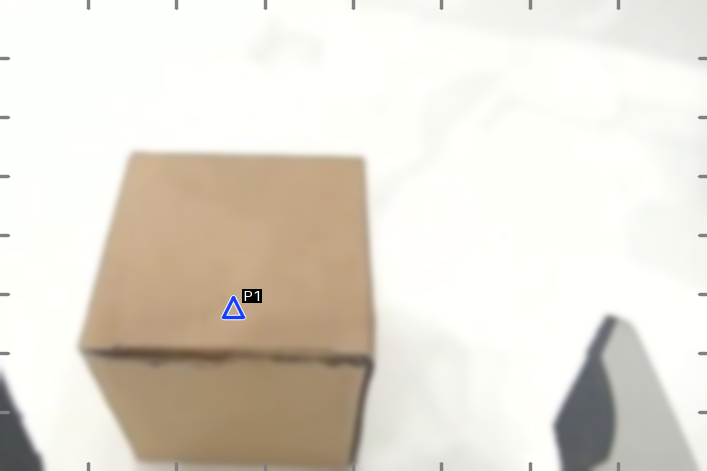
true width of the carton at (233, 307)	0.08 m.
